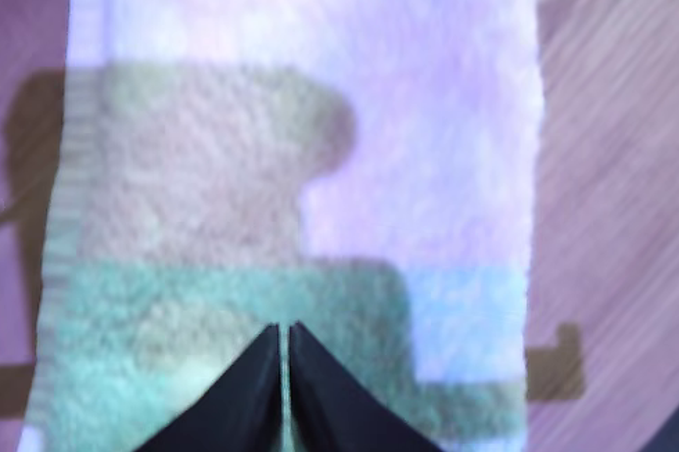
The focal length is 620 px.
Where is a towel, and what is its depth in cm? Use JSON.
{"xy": [295, 143], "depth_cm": 16.0}
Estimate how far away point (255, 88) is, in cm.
16.2
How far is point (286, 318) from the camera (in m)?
0.152
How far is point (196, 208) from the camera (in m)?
0.155
